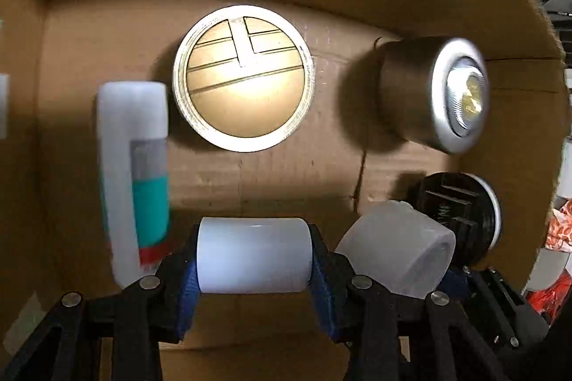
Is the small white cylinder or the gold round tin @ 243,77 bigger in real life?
The gold round tin.
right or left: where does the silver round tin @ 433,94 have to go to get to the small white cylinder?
Left.
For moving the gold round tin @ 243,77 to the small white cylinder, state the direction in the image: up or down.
Down.
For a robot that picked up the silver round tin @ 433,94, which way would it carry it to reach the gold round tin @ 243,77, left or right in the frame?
Left.
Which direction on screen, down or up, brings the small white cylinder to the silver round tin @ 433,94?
Up.
